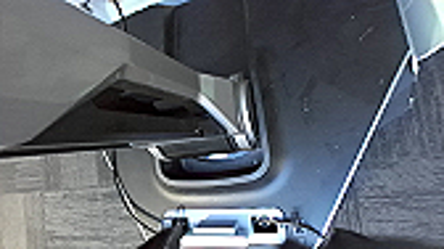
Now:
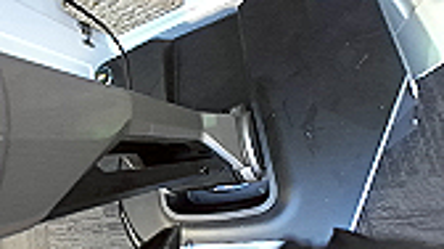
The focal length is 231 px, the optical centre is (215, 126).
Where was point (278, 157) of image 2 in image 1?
[273, 128]
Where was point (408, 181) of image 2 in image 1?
[398, 162]
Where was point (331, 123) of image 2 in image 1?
[329, 96]
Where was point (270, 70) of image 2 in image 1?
[272, 40]
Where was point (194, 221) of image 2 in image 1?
[186, 187]
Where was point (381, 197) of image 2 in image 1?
[370, 177]
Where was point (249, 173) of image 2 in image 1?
[244, 141]
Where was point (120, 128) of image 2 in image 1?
[115, 66]
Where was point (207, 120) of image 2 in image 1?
[204, 81]
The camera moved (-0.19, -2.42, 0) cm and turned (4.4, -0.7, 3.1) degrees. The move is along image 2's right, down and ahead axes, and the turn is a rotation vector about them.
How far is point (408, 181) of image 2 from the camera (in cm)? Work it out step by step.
In image 1: (398, 162)
Lens distortion: small
Corrected for the turn = (398, 162) rotated by (-4.4, 0.7, -3.1) degrees = (407, 171)
Disparity in y = 171 − 181 = -10 px
Pixels from centre = 171 − 126 = 45 px
Depth = (focal length × move down − pixels from centre × move ahead) / disparity = (231 × (-2.42) − 45 × 0) / (-10) = (-559.02 − 0) / (-10) = -559.02 / (-10) = 55.9 cm
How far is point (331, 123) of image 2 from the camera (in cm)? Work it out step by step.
In image 1: (329, 96)
Lens distortion: small
Corrected for the turn = (329, 96) rotated by (-4.4, 0.7, -3.1) degrees = (330, 108)
Disparity in y = 108 − 123 = -15 px
Pixels from centre = 108 − 126 = -18 px
Depth = (focal length × move down − pixels from centre × move ahead) / disparity = (231 × (-2.42) − (-18) × 0) / (-15) = (-559.02 − 0) / (-15) = -559.02 / (-15) = 37.3 cm
